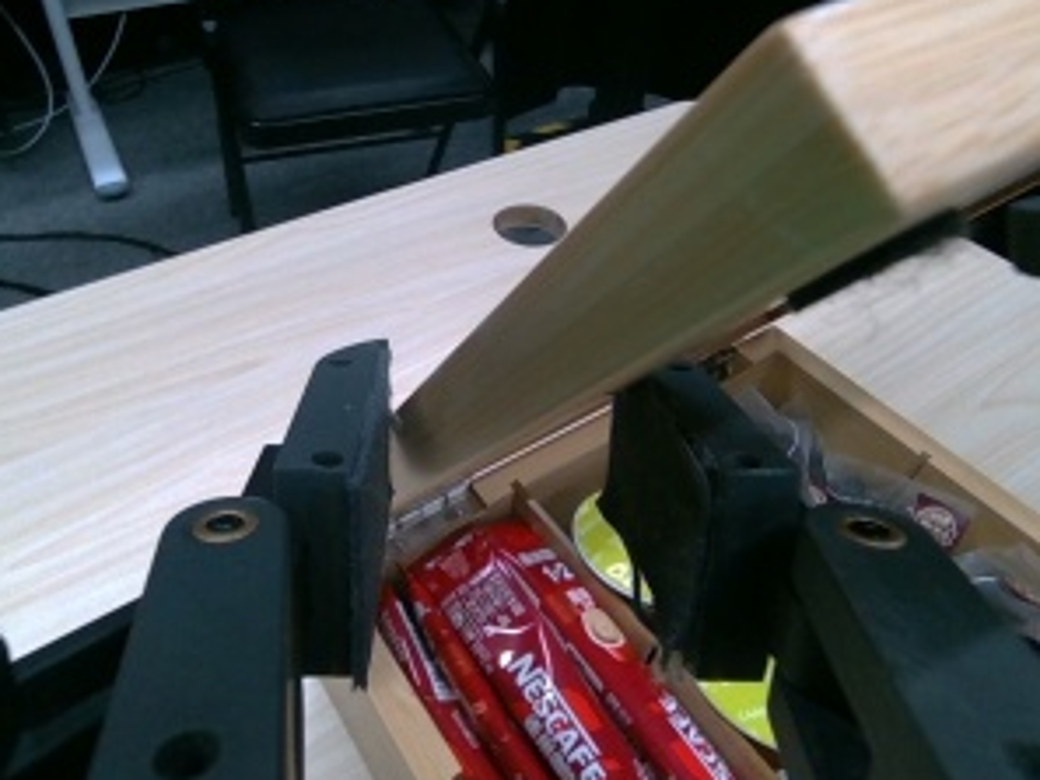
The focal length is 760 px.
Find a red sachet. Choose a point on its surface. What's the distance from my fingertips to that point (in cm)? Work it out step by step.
Where the fingertips would meet: at (506, 421), depth ≈ 11.4 cm
Red sachet: at (481, 592), depth ≈ 23.5 cm
Ahead = object depth - fingertip depth = 23.5 - 11.4 = 12.1 cm
Right of the fingertips ≈ 0.3 cm
Down from the fingertips ≈ 6.1 cm
Total distance = √(ahead² + right² + down²) = √(12.1² + 0.3² + 6.1²) = 13.6 cm
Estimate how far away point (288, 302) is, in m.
0.449
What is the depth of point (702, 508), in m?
0.075
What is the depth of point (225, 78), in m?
1.091
